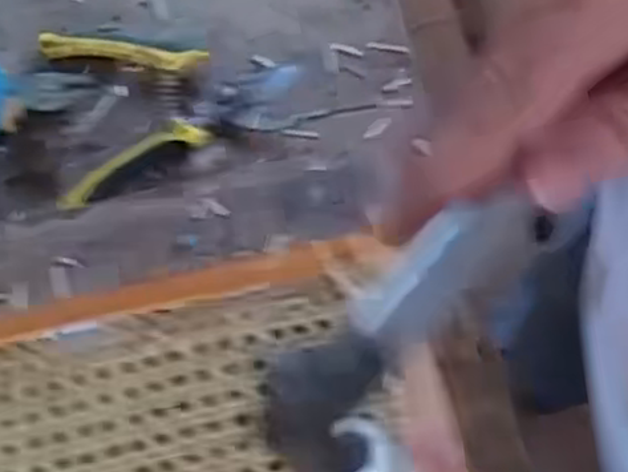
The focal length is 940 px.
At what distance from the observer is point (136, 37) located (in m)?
0.70

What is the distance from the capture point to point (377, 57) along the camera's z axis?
691 mm

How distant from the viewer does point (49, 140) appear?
66.6 centimetres

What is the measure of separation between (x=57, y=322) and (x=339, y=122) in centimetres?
25.5

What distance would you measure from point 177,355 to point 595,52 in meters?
0.33

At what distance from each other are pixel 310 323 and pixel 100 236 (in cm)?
14.1

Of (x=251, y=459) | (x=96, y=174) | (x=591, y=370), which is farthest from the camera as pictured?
(x=96, y=174)

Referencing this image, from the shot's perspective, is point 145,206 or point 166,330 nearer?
point 166,330

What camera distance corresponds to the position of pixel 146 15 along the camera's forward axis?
0.70 m

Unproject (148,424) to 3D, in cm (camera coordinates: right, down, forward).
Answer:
(-8.8, 9.9, 49.9)

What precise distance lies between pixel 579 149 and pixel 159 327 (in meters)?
0.32

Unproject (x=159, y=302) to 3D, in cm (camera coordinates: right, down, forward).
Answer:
(-8.5, 3.7, 52.2)

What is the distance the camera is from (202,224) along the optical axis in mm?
561

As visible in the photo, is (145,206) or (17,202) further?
(17,202)

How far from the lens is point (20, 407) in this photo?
50.5 centimetres

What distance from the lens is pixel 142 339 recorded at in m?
0.52

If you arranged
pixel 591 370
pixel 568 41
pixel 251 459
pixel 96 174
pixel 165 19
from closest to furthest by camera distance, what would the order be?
1. pixel 568 41
2. pixel 251 459
3. pixel 591 370
4. pixel 96 174
5. pixel 165 19

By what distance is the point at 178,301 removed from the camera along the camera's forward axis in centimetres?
52.4

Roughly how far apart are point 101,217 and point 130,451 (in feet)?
0.53

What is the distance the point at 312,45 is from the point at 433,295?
468 millimetres

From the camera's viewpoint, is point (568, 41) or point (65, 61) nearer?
point (568, 41)

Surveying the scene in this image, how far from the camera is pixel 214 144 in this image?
65.6 centimetres

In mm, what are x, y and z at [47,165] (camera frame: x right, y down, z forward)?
(-186, -49, 660)
